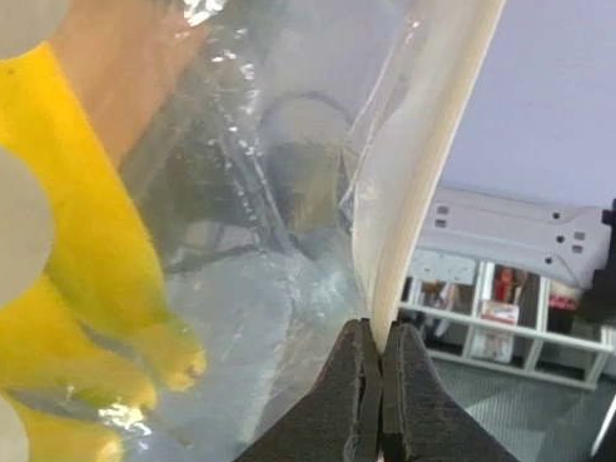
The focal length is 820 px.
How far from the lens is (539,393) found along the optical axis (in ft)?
14.838

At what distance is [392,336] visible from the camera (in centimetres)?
13.3

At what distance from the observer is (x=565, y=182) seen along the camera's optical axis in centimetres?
99.5

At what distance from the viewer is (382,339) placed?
12.9cm

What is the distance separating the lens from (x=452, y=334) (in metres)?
4.595

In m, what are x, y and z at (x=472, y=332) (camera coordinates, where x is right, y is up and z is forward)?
(0.942, -0.577, 4.557)

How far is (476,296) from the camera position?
177.73 inches

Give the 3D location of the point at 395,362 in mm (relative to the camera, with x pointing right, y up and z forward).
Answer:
(13, -19, 119)

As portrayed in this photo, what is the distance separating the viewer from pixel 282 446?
0.090 meters

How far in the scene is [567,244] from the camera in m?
0.603

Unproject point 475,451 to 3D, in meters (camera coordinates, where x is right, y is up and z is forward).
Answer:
(0.018, -0.024, 0.086)

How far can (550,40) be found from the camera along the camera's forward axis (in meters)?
0.848
